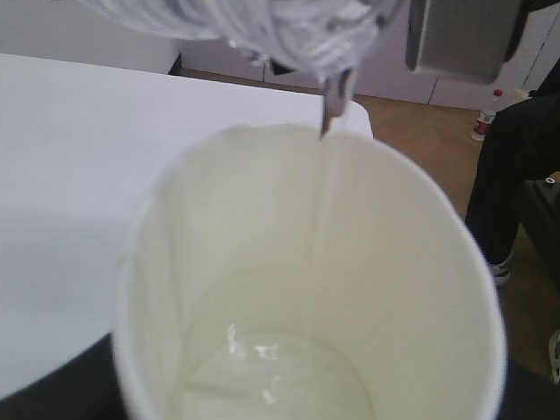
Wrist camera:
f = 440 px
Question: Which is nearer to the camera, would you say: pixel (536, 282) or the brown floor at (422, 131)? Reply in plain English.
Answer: Of pixel (536, 282) and the brown floor at (422, 131), the camera is closer to pixel (536, 282).

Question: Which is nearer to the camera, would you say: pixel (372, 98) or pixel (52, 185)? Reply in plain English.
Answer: Of pixel (372, 98) and pixel (52, 185), the camera is closer to pixel (52, 185).

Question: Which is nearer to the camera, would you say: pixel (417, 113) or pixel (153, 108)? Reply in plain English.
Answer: Of pixel (417, 113) and pixel (153, 108), the camera is closer to pixel (153, 108).

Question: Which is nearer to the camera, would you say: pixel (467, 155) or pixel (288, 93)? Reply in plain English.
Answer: Of pixel (467, 155) and pixel (288, 93), the camera is closer to pixel (288, 93).

